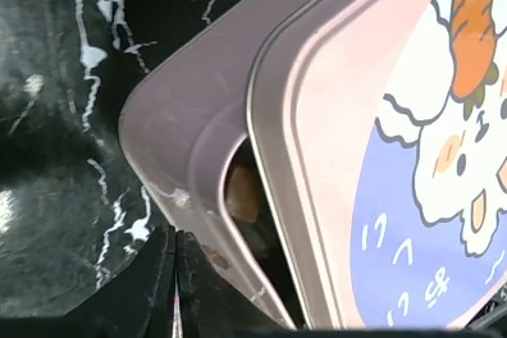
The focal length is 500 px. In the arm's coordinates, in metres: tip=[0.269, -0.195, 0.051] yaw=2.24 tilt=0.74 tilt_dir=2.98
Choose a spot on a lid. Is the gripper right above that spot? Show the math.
Lid: at (418, 110)
Where the gripper would land: (111, 194)
Gap right in the image ~ 0.074 m
Gap up in the image ~ 0.036 m
Image right, in the arm's axes = (cos(yaw), sin(yaw)) = (cos(2.24), sin(2.24)) = (-0.620, 0.784)
Image up, in the arm's axes = (-sin(yaw), cos(yaw)) = (-0.784, -0.620)
Move = gap right * image right + gap up * image up = 0.074 * (-0.620, 0.784) + 0.036 * (-0.784, -0.620) = (-0.074, 0.036) m
New position = tip + move = (0.269, -0.195) + (-0.074, 0.036) = (0.195, -0.159) m
Distance to move = sqrt((-0.074)**2 + 0.036**2) = 0.082 m
Lined up (within 0.02 m)? 0.082 >= 0.02, so no
